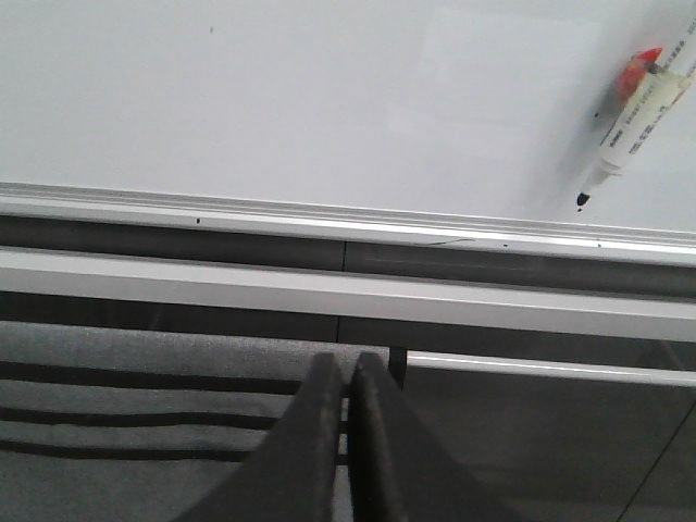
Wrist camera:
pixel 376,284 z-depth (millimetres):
317
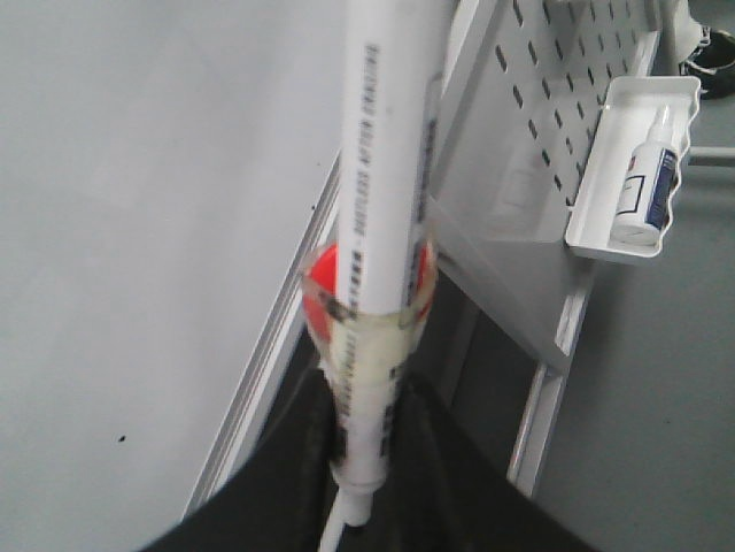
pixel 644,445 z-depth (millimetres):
864
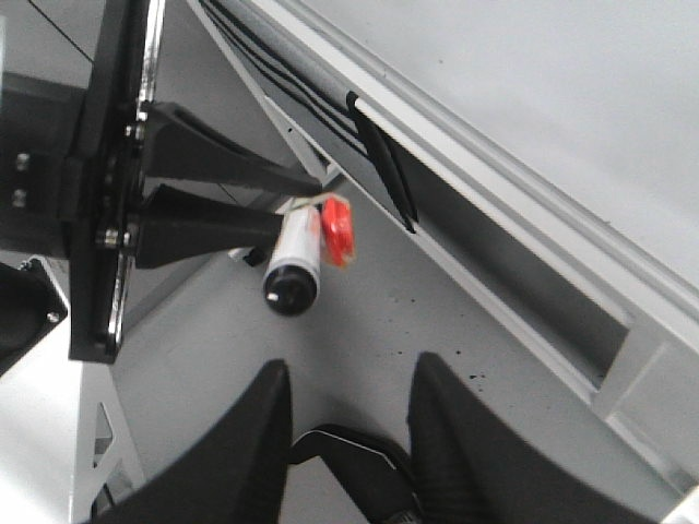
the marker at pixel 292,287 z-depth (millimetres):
134
